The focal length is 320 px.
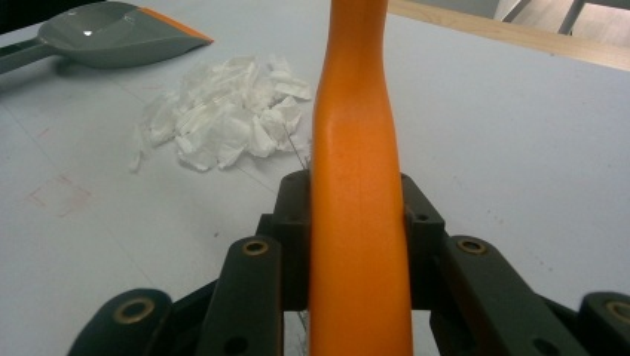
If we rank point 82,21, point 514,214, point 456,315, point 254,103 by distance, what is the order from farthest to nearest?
point 82,21
point 254,103
point 514,214
point 456,315

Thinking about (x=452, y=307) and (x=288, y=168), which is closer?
(x=452, y=307)

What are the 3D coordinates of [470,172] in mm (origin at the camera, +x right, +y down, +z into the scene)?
(111, -3, 229)

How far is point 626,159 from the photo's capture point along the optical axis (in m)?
0.23

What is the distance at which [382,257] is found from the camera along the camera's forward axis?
7.2 centimetres

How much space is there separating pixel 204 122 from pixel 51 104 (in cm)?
19.2

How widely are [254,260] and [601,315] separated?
0.06 m

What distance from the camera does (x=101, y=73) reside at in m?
0.35

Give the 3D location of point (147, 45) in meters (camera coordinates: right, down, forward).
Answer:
(-0.179, -0.142, 0.344)

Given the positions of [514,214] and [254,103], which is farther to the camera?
[254,103]

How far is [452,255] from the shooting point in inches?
2.64

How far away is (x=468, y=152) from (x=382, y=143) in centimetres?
18.5

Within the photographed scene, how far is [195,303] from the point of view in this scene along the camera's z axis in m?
0.07

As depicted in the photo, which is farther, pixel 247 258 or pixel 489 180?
pixel 489 180

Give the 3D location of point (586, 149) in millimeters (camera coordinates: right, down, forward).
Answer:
(201, -21, 237)

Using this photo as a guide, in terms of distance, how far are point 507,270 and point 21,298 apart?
0.24 m

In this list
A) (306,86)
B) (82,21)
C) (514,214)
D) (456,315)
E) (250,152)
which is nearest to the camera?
(456,315)

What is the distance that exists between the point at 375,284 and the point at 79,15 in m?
0.54

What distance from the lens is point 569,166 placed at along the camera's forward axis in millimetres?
226

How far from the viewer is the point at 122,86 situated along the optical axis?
0.33 m

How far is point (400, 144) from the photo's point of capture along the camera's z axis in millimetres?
252

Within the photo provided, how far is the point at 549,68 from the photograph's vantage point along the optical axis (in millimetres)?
307

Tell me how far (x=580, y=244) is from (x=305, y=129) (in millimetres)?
195
